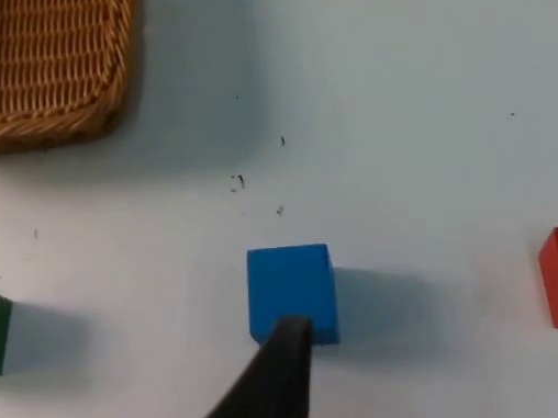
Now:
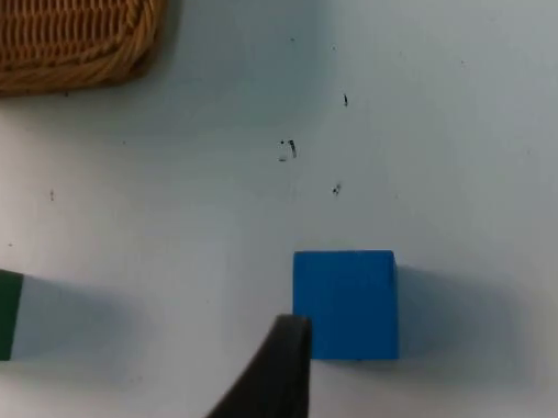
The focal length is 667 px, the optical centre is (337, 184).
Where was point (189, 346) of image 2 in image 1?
[160, 348]
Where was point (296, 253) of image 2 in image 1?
[248, 252]
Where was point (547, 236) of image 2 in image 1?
[450, 233]
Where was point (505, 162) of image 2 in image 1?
[414, 180]
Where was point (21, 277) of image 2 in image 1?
[10, 303]
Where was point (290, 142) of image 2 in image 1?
[239, 176]
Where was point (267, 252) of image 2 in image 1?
[224, 266]
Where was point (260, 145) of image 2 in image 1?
[215, 180]
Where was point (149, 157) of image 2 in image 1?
[121, 196]
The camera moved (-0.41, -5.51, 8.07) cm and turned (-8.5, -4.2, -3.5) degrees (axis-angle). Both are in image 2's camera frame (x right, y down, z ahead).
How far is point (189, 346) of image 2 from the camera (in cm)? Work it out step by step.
Match in image 1: (160, 348)
Lens distortion: small
With the camera's turn undone = (160, 348) rotated by (8.5, 4.2, 3.5) degrees = (209, 235)
Shift in y = 235 - 346 = -111 px
Pixels from centre = 235 - 184 = 51 px
Depth = (focal length · move down - pixels from centre · move ahead) / shift = (667 · (-5.51) - 51 · 8.07) / (-111) = (-3675.17 - 411.57) / (-111) = -4086.74 / (-111) = 36.8 cm
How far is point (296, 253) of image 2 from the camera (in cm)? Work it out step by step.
Match in image 1: (248, 252)
Lens distortion: small
With the camera's turn undone = (248, 252) rotated by (8.5, 4.2, 3.5) degrees = (297, 149)
Shift in y = 149 - 253 = -104 px
Pixels from centre = 149 - 184 = -35 px
Depth = (focal length · move down - pixels from centre · move ahead) / shift = (667 · (-5.51) - (-35) · 8.07) / (-104) = (-3675.17 - (-282.45)) / (-104) = -3392.72 / (-104) = 32.6 cm
